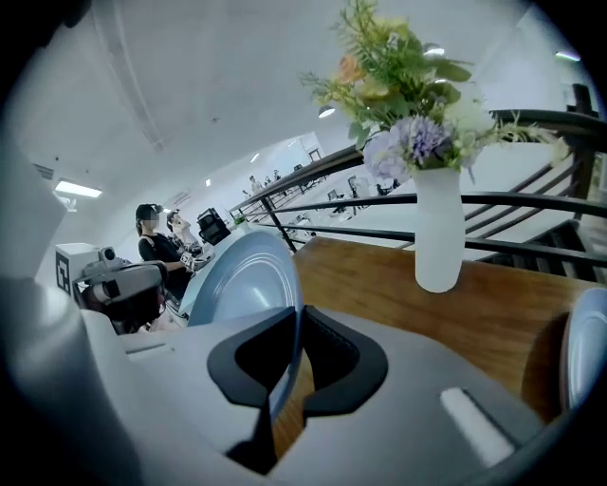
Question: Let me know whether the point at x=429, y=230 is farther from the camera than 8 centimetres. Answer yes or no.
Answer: Yes

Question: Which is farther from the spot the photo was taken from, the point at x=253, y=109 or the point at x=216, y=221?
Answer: The point at x=253, y=109

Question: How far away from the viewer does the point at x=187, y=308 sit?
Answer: ~64.7 centimetres

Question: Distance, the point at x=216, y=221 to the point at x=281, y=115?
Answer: ~376.1 centimetres

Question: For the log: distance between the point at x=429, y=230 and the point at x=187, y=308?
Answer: ~108.9 centimetres

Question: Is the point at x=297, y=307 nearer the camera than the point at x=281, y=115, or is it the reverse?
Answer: The point at x=297, y=307

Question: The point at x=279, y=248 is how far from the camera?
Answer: ~15.0 centimetres

